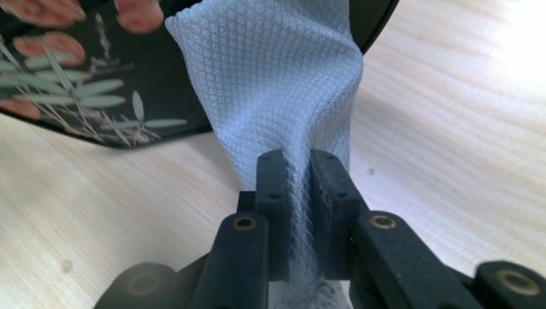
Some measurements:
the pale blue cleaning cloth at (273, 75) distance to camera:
115 millimeters
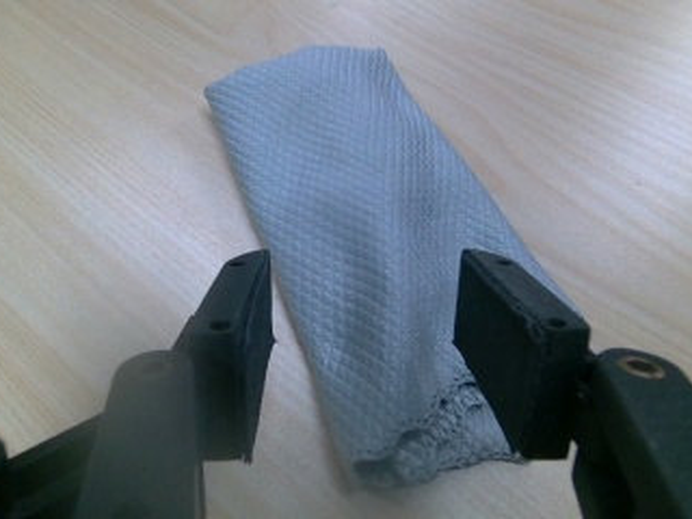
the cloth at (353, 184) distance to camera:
138 millimeters
